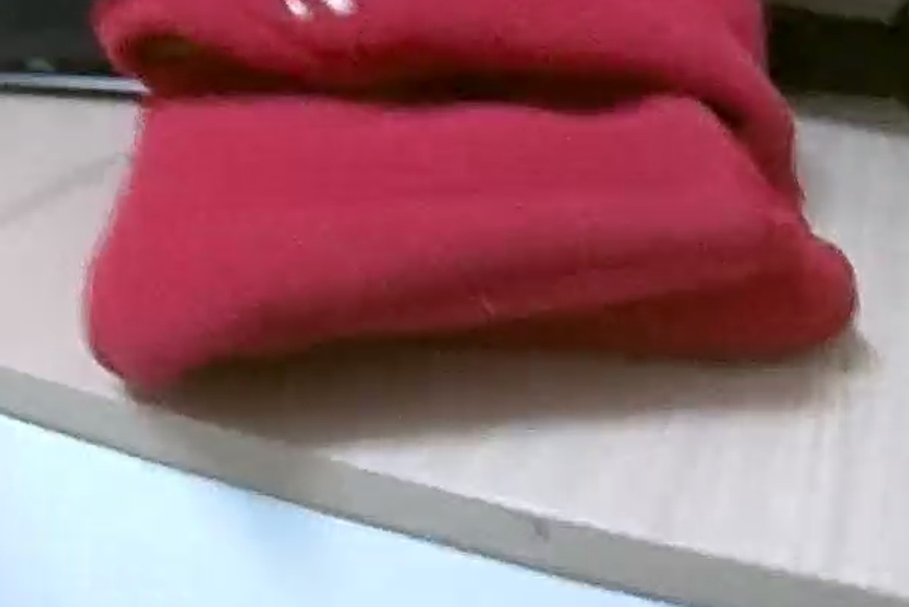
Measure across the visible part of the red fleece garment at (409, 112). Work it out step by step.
Real size ≈ 20.1 cm
Edge pixels: (143, 127), (775, 92)
Apparent size = sqrt((775 - 143)^2 + (127 - 92)^2) = 633 px
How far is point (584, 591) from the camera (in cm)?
27.1
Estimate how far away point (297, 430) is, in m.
0.295
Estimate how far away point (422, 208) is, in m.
0.284
